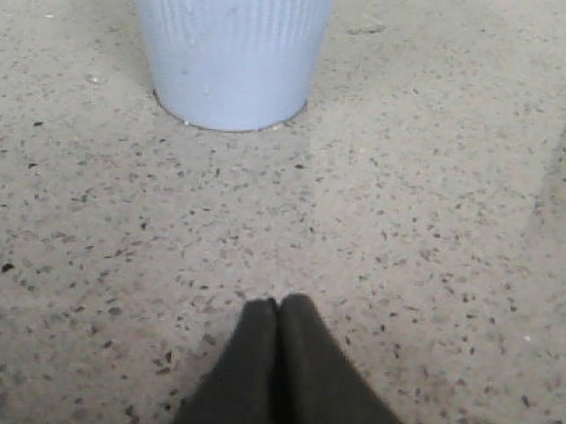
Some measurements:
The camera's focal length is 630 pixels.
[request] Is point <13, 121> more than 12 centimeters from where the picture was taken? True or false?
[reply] True.
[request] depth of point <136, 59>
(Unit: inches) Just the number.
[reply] 9.7
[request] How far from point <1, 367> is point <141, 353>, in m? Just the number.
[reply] 0.030
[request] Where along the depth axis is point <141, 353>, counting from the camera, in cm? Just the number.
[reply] 14.7
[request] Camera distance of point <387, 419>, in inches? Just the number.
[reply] 3.0
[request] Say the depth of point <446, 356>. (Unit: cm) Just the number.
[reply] 15.1
